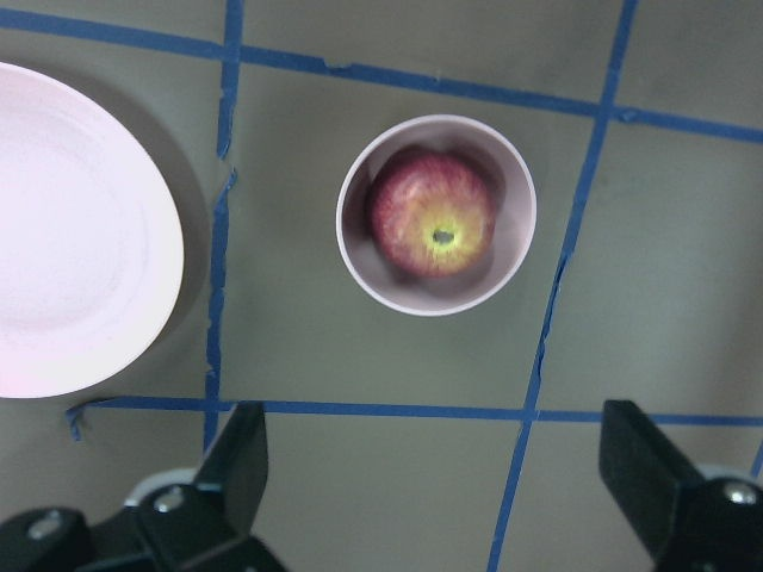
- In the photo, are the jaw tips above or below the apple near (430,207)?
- Below
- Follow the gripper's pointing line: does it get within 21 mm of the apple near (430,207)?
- Nope
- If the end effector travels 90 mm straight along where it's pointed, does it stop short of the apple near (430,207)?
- Yep
